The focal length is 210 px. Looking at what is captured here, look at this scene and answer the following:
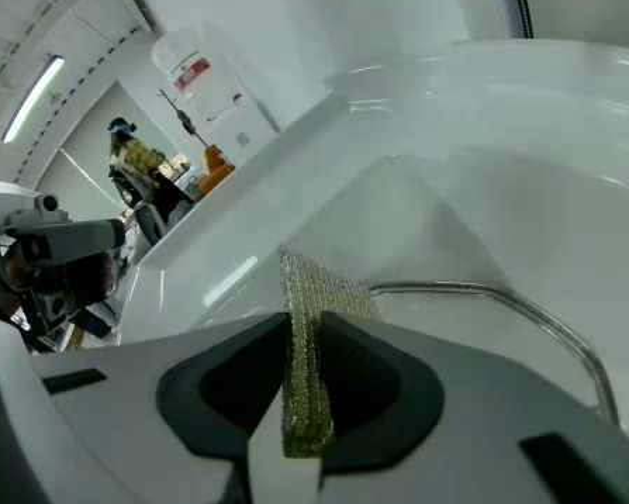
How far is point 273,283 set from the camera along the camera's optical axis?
19.9 cm

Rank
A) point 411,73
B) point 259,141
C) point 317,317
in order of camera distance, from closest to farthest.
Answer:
point 317,317 → point 411,73 → point 259,141

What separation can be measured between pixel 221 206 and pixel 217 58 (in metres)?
0.96

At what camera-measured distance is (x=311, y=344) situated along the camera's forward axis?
0.375 feet

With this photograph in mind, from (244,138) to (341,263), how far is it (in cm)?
98.7

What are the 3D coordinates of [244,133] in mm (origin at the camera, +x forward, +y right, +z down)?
(909, -351, -582)

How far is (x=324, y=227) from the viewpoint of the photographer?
197mm

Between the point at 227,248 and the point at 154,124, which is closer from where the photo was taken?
the point at 227,248

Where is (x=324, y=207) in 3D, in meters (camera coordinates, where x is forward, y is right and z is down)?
(0.193, 0.009, -0.041)

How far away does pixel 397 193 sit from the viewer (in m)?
0.20

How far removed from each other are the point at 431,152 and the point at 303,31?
0.37 m

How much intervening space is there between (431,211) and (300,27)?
409 millimetres

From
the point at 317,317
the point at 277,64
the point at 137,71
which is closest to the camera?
the point at 317,317

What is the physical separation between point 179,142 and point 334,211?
4.02 m

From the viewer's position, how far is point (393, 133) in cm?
19.9

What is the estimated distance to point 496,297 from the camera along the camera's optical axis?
17.2 centimetres

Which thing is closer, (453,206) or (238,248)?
(453,206)

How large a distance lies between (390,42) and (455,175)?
0.21m

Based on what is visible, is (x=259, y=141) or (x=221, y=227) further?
(x=259, y=141)

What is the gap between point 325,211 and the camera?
194mm

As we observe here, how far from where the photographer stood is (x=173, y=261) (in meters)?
0.28

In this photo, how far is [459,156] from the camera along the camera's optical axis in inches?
5.39

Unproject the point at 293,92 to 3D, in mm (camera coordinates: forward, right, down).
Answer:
(520, -61, -474)
